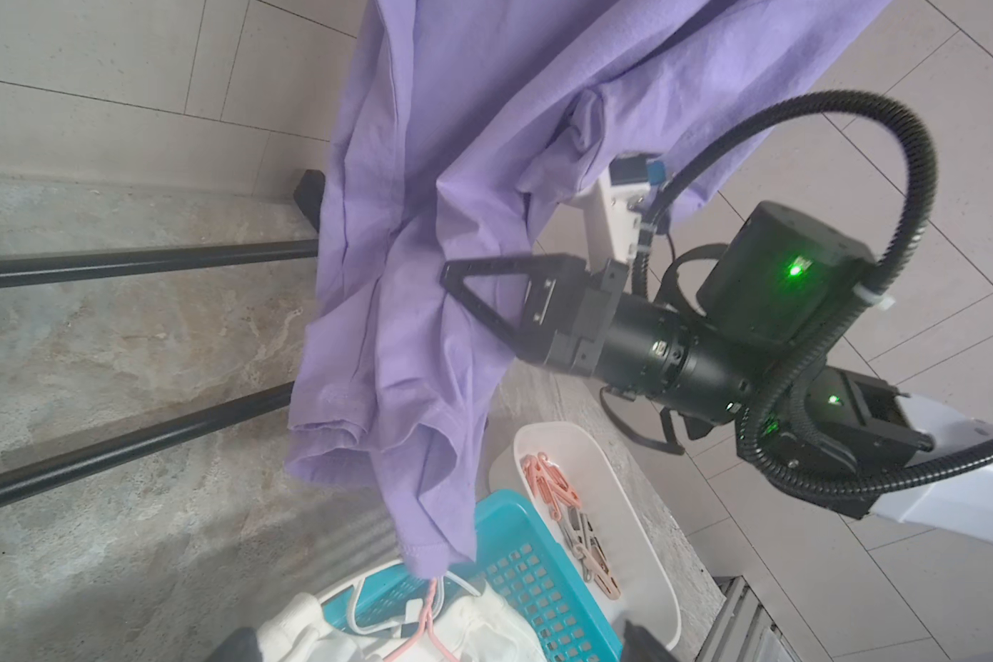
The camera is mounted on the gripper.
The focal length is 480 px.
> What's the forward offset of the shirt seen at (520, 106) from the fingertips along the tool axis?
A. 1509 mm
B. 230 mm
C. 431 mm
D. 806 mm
B.
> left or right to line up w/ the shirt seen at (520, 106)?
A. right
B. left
A.
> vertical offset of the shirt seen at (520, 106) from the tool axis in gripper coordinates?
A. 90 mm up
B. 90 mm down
A.
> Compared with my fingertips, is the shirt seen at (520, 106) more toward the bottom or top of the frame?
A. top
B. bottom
A.
